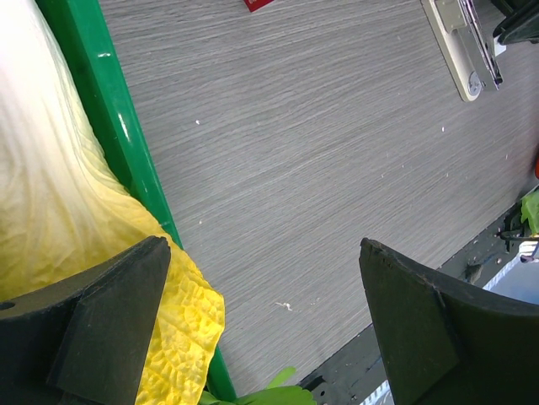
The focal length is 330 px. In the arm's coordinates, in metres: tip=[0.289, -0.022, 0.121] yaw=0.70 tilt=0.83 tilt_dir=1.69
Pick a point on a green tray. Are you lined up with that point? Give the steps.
Green tray: pixel (77, 23)
Where the gripper would land if it went straight down: (186, 202)
Gap right in the picture ≈ -0.062 m
Gap up in the picture ≈ 0.093 m
Picture right, in the arm's axes = (cos(yaw), sin(yaw)) = (cos(0.70), sin(0.70)) = (0.765, 0.644)
Picture up, in the arm's axes = (-sin(yaw), cos(yaw)) = (-0.644, 0.765)
Move = gap right * picture right + gap up * picture up = -0.062 * (0.765, 0.644) + 0.093 * (-0.644, 0.765) = (-0.107, 0.031) m
Goal = tip + move = (0.289, -0.022) + (-0.107, 0.031) = (0.182, 0.009) m
Length of the move = sqrt((-0.107)^2 + 0.031^2) = 0.111 m
Lined up (within 0.02 m)? 0.111 >= 0.02, so no
